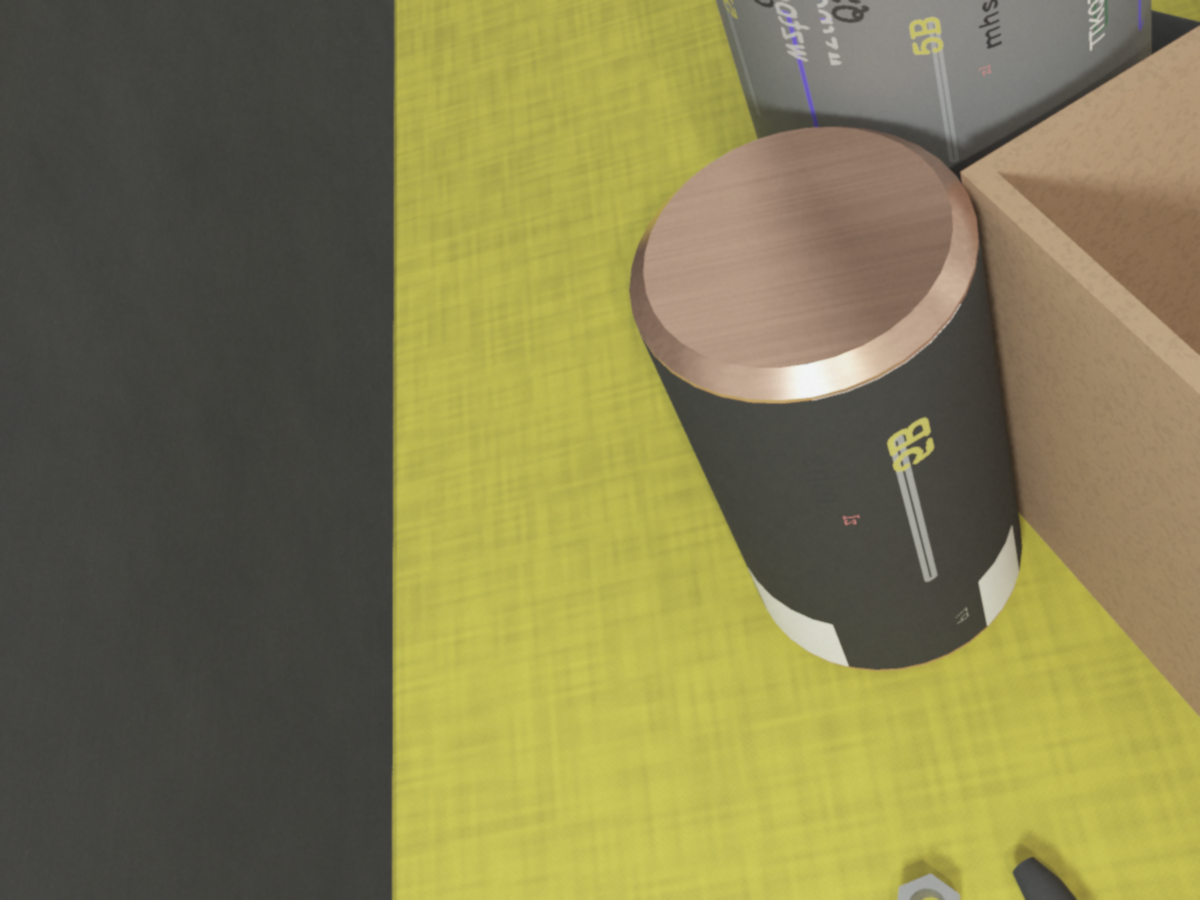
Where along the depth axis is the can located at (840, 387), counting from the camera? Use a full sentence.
Looking through the camera, the can located at (840, 387) is about 25.2 centimeters away.

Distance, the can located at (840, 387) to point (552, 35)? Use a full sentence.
From the can located at (840, 387) to point (552, 35) it is 30.6 centimeters.

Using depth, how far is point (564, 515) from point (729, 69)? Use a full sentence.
The 3D distance between point (564, 515) and point (729, 69) comes to 17.3 centimeters.

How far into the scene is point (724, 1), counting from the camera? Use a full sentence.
In camera coordinates, point (724, 1) has a depth of 29.0 centimeters.

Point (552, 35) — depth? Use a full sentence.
Point (552, 35) is at a depth of 51.9 centimeters.

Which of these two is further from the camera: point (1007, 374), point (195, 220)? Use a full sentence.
Between point (1007, 374) and point (195, 220), the object deeper in the scene is point (195, 220).

